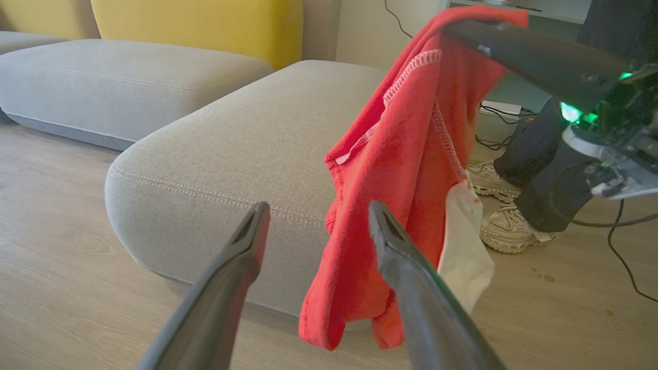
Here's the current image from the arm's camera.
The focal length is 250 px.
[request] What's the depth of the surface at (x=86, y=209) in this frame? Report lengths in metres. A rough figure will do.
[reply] 0.78 m
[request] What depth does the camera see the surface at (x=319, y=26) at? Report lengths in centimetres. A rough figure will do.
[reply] 130 cm
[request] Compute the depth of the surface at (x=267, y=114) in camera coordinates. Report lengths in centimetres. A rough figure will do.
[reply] 55 cm
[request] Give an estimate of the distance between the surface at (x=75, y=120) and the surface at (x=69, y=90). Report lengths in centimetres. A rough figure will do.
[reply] 12 cm
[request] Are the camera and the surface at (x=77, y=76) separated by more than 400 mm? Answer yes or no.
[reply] yes
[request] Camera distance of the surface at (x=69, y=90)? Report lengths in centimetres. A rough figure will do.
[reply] 84 cm
